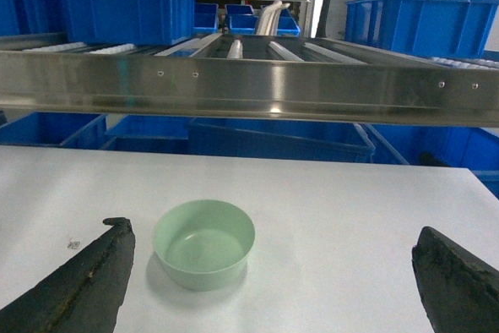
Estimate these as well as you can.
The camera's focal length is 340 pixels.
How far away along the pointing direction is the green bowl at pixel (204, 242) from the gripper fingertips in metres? 0.244
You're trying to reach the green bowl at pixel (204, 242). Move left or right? left
